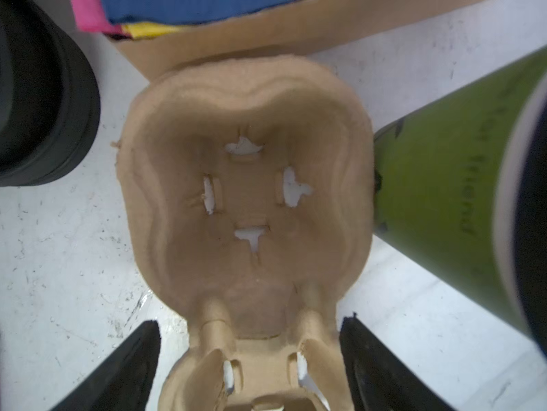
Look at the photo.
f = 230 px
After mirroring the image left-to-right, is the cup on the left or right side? left
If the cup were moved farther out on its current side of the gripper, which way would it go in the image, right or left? right
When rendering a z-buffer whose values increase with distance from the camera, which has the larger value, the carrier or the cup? the carrier
